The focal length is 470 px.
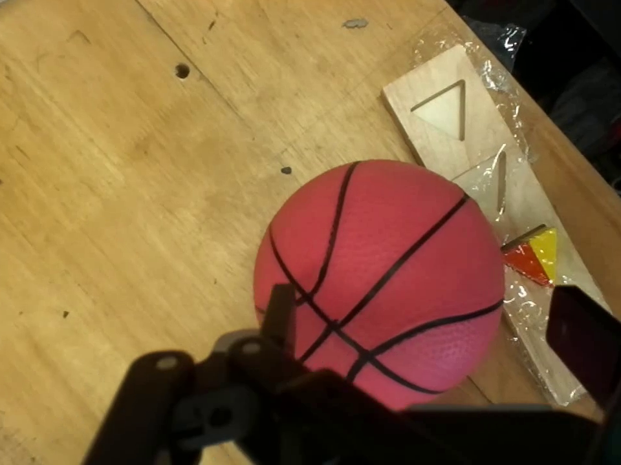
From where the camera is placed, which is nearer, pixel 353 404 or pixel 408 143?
pixel 353 404

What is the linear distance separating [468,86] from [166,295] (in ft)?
0.72

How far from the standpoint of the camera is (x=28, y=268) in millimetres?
304

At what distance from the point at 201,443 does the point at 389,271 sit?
9.2 cm

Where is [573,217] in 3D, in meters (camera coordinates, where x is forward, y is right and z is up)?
(0.283, 0.161, 0.009)

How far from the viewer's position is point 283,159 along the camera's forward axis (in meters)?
0.29

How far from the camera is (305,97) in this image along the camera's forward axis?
0.29 metres

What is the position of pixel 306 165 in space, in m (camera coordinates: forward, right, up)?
(0.294, -0.002, 0.042)

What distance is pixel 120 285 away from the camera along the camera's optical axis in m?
0.30

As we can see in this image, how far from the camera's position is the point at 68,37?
305 mm

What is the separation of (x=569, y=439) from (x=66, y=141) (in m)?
0.31

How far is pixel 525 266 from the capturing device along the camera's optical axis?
258mm

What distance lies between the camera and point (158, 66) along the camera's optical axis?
30.1 cm

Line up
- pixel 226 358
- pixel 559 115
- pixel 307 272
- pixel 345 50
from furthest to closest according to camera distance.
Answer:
pixel 559 115
pixel 345 50
pixel 307 272
pixel 226 358

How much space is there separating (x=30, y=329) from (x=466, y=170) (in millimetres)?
283

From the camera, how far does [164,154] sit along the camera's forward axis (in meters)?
0.30

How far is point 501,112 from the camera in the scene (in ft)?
0.93

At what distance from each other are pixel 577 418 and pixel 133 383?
9.1cm

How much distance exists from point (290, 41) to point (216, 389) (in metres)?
0.24

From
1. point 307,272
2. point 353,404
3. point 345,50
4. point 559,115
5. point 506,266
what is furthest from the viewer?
point 559,115

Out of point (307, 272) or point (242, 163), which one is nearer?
point (307, 272)

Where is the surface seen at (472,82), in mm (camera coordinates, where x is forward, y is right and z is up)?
(272, 94, 87)

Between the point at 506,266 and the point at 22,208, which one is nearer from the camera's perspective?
the point at 506,266
